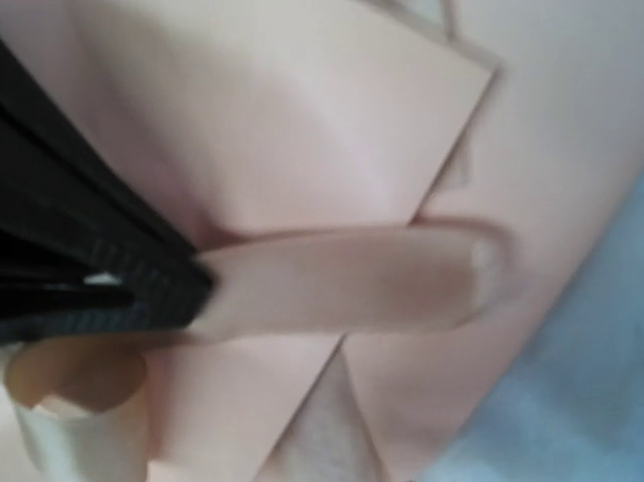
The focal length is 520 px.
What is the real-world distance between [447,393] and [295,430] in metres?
0.042

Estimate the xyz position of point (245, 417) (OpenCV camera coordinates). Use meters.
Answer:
(-0.020, 0.047, 0.135)

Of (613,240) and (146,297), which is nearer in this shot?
(146,297)

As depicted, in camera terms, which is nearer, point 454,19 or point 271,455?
point 454,19

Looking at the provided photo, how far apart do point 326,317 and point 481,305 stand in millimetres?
39

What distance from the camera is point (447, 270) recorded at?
12.5cm

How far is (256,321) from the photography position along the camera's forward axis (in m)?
0.130

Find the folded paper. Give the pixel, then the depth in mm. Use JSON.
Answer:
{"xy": [334, 130], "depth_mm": 120}

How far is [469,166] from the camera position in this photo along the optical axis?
122 millimetres

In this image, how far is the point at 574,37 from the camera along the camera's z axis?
0.364 ft

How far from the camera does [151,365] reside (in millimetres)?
139

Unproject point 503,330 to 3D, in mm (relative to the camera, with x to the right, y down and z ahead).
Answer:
(47, 23, 131)

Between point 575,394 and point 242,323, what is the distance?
3.95 inches

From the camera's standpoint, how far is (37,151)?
0.097 metres

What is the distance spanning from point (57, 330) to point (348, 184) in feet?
0.249

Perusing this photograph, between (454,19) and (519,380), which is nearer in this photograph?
(454,19)

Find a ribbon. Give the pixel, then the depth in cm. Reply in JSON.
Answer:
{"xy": [344, 288], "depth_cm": 12.6}

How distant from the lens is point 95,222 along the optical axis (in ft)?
0.319

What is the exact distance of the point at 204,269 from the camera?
0.125 metres
